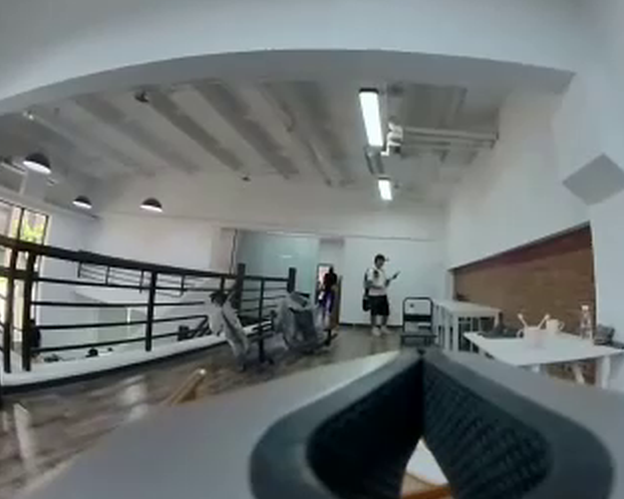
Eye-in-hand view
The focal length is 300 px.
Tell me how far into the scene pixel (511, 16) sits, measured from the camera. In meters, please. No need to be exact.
~1.1 m.
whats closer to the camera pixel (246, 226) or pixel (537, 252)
Pixel (537, 252).
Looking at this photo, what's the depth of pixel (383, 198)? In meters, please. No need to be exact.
~6.0 m.
